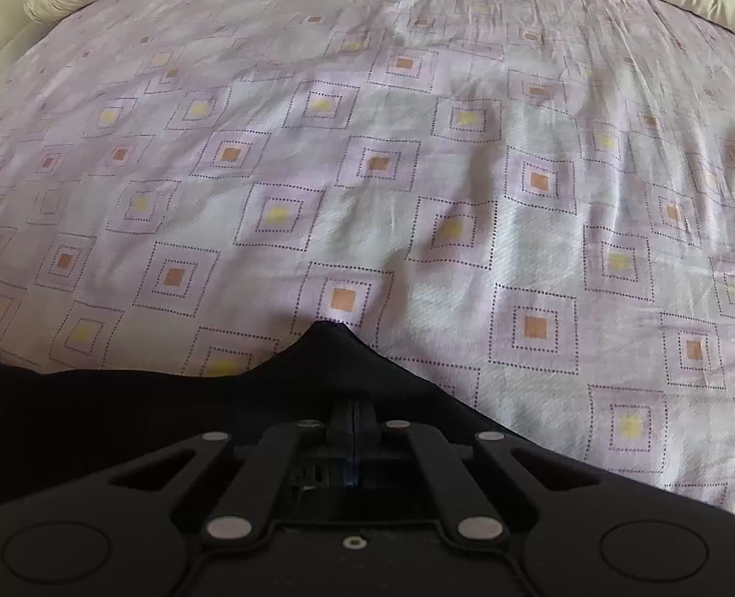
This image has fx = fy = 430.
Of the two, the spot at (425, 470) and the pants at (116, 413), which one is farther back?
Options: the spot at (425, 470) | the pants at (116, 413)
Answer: the pants at (116, 413)
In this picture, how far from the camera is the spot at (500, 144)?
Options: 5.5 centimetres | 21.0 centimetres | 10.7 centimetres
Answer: 21.0 centimetres
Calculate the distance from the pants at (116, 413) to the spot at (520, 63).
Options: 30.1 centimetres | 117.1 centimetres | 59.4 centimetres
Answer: 30.1 centimetres
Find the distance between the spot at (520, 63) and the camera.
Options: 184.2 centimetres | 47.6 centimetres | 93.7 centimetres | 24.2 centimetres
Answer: 24.2 centimetres
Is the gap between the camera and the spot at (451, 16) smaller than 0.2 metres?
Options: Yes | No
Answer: No
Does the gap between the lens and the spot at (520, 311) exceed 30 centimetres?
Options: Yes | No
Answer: No
